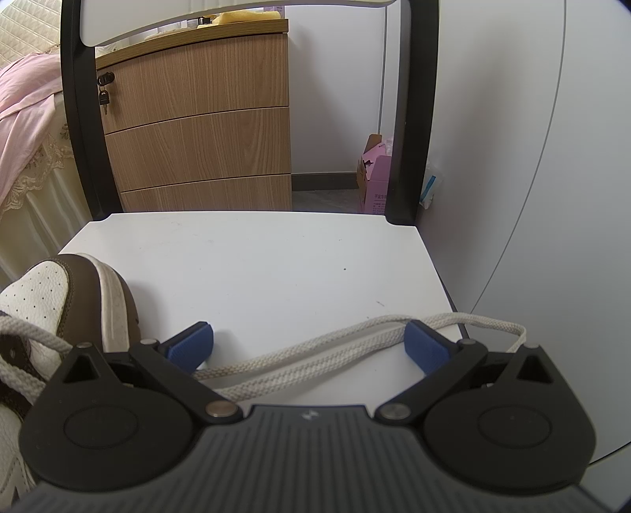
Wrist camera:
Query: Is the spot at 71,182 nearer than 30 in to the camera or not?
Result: Yes.
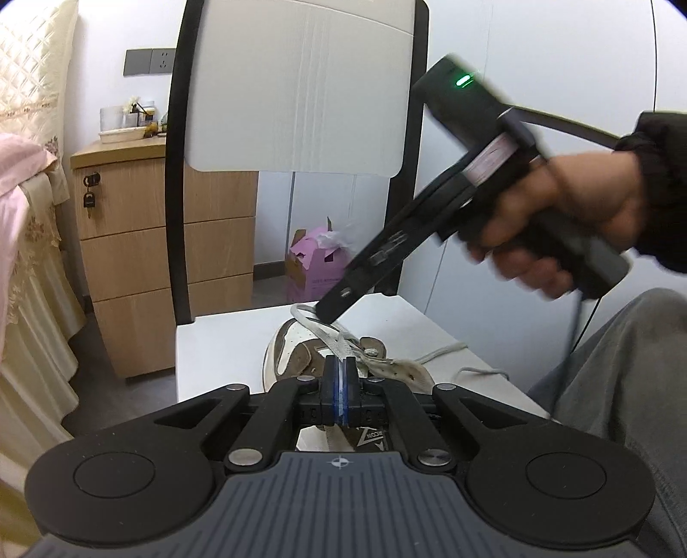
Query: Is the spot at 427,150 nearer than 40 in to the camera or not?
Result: Yes.
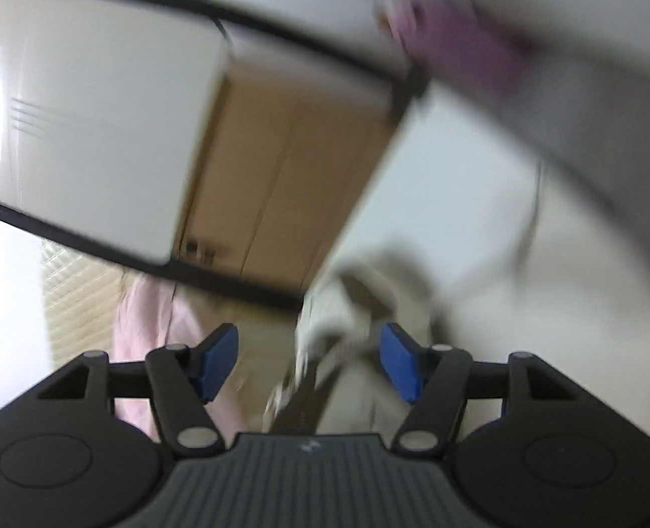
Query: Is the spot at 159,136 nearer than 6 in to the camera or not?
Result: No.
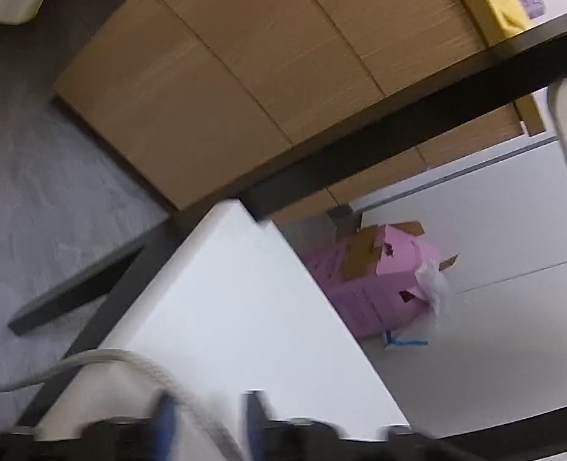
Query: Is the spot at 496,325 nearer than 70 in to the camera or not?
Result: Yes.
